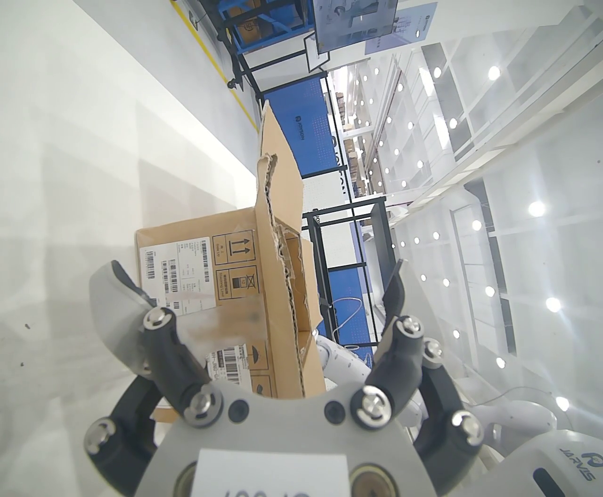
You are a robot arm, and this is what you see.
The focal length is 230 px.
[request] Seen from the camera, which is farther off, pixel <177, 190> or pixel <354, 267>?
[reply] Pixel <354, 267>
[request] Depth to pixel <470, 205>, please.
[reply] 4.37 m
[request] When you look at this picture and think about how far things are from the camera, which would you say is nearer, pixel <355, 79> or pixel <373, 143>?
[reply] Pixel <355, 79>
